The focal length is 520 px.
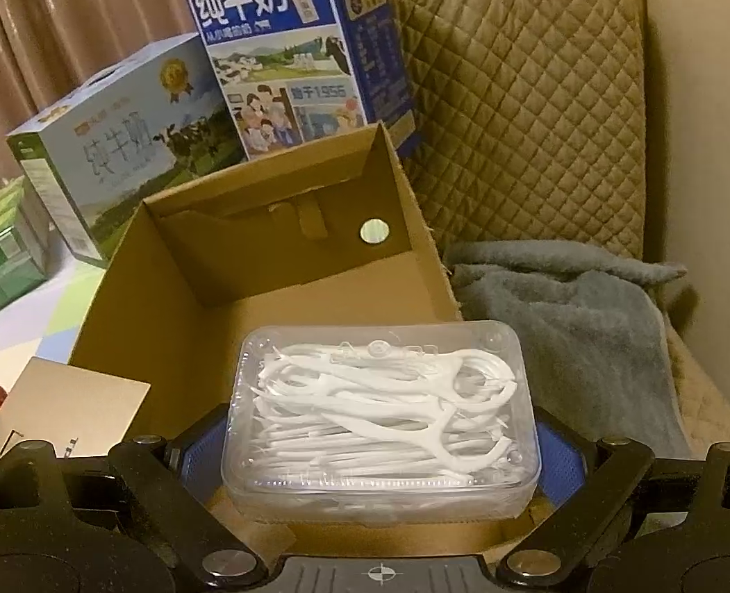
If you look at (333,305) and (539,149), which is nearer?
(333,305)

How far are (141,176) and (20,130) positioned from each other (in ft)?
0.556

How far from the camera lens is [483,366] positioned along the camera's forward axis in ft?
0.425

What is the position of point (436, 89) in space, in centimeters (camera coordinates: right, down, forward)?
(9.0, -26.4, 62.5)

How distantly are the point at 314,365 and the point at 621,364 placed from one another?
1.938 ft

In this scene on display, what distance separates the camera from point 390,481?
0.364ft

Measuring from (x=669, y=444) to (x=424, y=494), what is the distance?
588 mm

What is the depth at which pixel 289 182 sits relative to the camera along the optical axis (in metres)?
0.407

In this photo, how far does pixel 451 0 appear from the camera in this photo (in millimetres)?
571

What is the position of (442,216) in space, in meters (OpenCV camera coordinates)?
(0.110, -0.113, 0.729)

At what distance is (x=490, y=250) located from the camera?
74.3cm

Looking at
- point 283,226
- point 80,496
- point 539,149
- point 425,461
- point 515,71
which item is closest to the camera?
point 80,496

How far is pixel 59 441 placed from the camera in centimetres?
16.6

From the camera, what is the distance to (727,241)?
0.640 m

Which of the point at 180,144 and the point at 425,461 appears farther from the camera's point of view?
the point at 180,144

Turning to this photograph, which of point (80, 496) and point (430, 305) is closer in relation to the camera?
point (80, 496)

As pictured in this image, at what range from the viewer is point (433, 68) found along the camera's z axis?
612 mm

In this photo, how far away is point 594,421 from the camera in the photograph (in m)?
0.588

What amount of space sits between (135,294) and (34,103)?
141.0 cm

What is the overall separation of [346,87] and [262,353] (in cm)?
44.7

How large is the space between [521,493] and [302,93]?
1.757 ft

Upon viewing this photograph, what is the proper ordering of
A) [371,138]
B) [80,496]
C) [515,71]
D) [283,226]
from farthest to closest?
[515,71]
[283,226]
[371,138]
[80,496]

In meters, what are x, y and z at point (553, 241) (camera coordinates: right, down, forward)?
(0.283, -0.083, 0.745)
